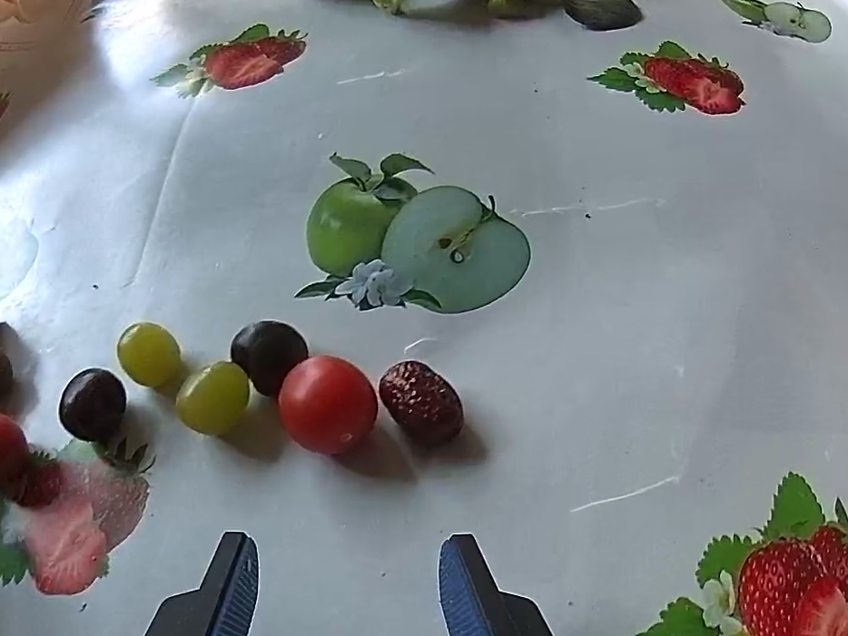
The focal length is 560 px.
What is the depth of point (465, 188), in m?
0.218
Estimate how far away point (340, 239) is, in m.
0.220
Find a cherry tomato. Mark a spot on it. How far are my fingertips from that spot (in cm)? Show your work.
Where the fingertips would meet: at (350, 556), depth ≈ 12.9 cm
Cherry tomato: at (328, 399), depth ≈ 16.6 cm
Forward = object depth - fingertip depth = 16.6 - 12.9 = 3.7 cm
Right of the fingertips ≈ -0.6 cm
Down from the fingertips ≈ -3.7 cm
Total distance = √(forward² + right² + down²) = √(3.7² + (-0.6)² + (-3.7)²) = 5.3 cm
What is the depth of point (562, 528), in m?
0.149
